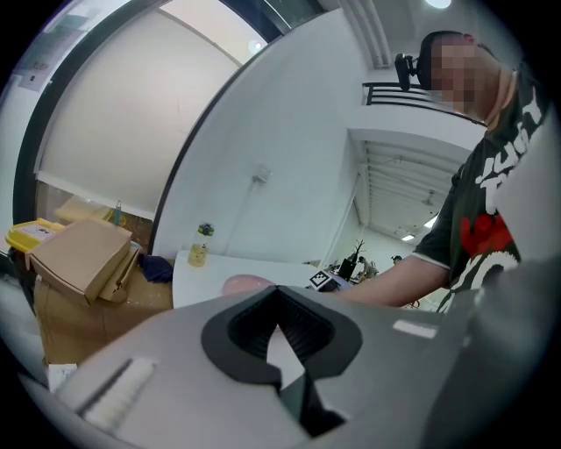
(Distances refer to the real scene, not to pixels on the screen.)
1. If I drew a straight line from the spot at pixel x=185, y=190 to the spot at pixel x=178, y=121, how long would it be?
~505 millimetres
2. Which one is farther, camera-wise: the spot at pixel x=382, y=116 or the spot at pixel x=343, y=194?
The spot at pixel x=343, y=194
3. Work out how much farther the spot at pixel x=178, y=121 lies from the camera than the spot at pixel x=185, y=190 does.
~79 millimetres
4. What's the depth to the spot at pixel x=309, y=219?
~1308 millimetres
5. Give the depth of the spot at pixel x=257, y=110 relative to the camera.
~551 millimetres
6. From where this photo was taken, how far away is the spot at pixel x=307, y=236?
~1398 millimetres
